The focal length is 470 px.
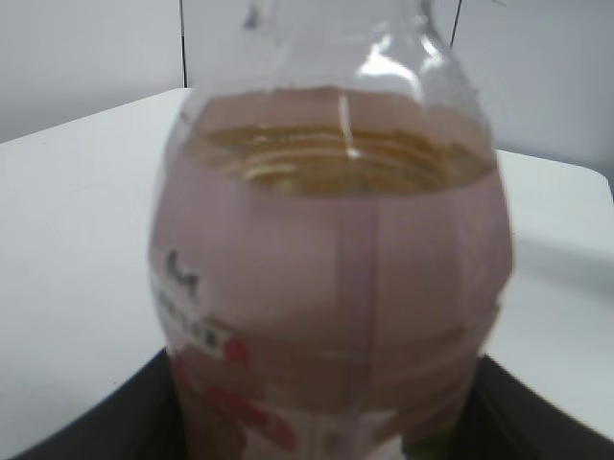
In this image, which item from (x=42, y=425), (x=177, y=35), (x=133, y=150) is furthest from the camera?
(x=177, y=35)

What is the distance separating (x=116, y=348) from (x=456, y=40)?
0.42 m

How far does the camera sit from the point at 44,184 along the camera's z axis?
0.35 metres

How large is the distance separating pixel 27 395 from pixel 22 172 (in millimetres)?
218

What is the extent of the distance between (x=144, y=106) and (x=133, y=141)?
0.10 m

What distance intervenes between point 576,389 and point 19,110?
0.50m

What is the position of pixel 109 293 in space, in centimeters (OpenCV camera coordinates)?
(-10.9, 4.2, 25.9)

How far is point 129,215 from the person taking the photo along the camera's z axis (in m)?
0.33

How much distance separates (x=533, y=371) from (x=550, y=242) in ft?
0.44

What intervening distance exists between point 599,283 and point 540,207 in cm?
9.6

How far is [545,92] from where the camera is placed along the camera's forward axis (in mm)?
453

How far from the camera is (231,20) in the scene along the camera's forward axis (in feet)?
1.78

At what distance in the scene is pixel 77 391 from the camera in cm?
20.4

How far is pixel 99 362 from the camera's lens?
0.22 meters

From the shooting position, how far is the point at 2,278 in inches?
10.24

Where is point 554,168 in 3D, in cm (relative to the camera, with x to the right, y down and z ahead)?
(23.4, -4.7, 45.5)

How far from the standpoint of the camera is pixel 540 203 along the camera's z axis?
1.256ft

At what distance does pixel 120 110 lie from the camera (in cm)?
49.5

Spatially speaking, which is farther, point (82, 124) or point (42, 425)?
point (82, 124)

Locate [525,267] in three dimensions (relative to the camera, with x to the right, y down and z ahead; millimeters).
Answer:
(137, 32, 301)

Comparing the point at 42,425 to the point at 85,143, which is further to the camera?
the point at 85,143

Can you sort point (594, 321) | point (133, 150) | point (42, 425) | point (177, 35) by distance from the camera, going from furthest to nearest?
point (177, 35), point (133, 150), point (594, 321), point (42, 425)

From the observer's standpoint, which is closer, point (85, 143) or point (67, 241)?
point (67, 241)
